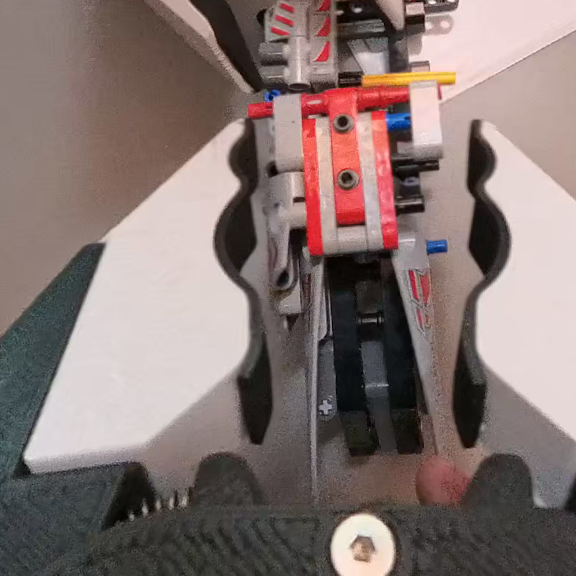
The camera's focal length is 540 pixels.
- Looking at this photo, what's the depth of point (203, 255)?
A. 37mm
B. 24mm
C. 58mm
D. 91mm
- D
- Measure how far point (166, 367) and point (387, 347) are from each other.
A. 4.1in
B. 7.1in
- A
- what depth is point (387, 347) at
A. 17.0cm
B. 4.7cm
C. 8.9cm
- A
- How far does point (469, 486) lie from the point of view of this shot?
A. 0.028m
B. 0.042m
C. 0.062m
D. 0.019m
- C
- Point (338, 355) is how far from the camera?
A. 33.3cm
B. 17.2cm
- B
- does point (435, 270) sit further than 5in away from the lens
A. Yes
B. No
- A
